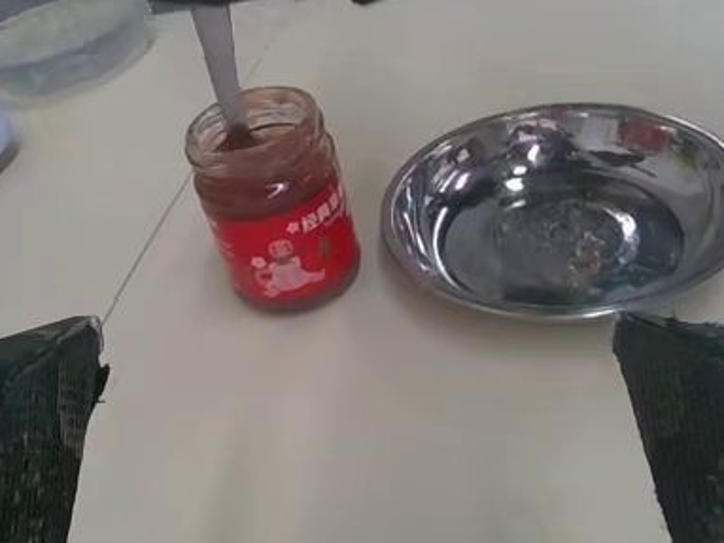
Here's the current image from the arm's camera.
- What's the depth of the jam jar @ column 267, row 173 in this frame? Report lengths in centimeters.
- It's 27.8 centimeters away.
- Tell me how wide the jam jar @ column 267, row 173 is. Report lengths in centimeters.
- Close to 5.5 centimeters.
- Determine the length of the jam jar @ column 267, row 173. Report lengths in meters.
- Probably 0.089 meters.
